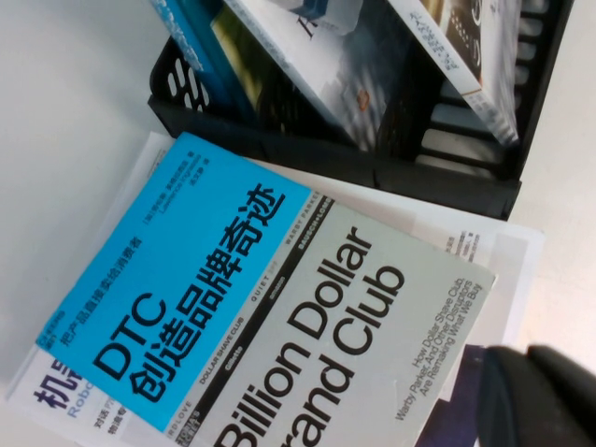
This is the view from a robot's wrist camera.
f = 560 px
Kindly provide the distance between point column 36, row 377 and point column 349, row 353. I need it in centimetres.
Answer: 21.8 cm.
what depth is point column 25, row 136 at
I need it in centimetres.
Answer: 53.4 cm.
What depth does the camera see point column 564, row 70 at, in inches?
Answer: 18.1 in.
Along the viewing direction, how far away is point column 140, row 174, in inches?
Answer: 17.3 in.
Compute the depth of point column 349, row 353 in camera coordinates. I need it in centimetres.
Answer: 32.9 cm.
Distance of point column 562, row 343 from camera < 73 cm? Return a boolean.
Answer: True
